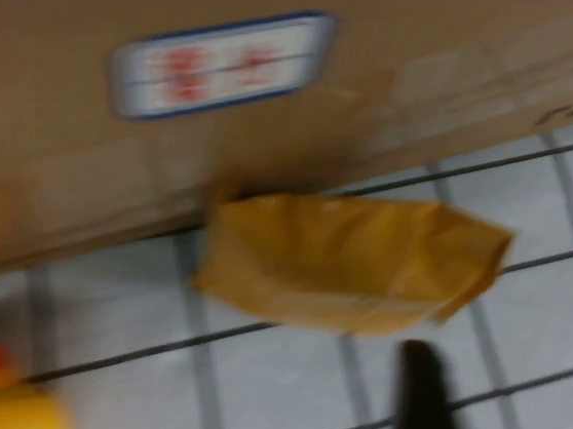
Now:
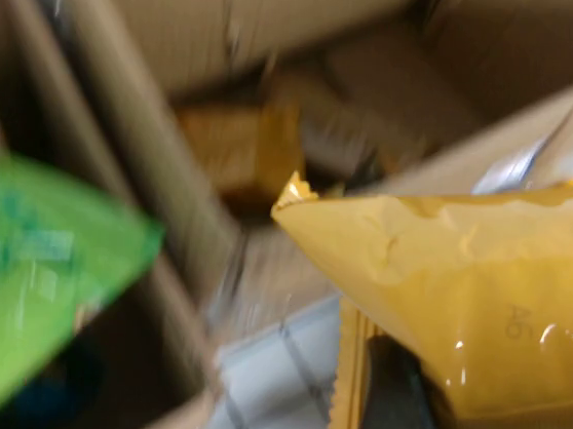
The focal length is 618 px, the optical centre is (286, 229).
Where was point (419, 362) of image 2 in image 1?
on the gripper
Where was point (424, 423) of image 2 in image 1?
on the gripper
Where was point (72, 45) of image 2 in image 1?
out of view
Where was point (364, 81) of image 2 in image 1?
out of view
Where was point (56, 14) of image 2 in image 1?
out of view
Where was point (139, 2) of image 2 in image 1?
out of view
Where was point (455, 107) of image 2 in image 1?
out of view
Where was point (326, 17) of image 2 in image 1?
out of view
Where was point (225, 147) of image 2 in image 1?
out of view
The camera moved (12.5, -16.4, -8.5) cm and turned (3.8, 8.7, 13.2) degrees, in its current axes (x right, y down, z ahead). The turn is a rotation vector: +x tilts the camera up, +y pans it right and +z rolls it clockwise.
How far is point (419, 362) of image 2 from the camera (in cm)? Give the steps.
Same point in image 1: it moves with the camera, so can't triangulate
Depth ≈ 9.9 cm
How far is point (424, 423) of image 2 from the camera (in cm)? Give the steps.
Same point in image 1: it moves with the camera, so can't triangulate
Depth ≈ 8.2 cm
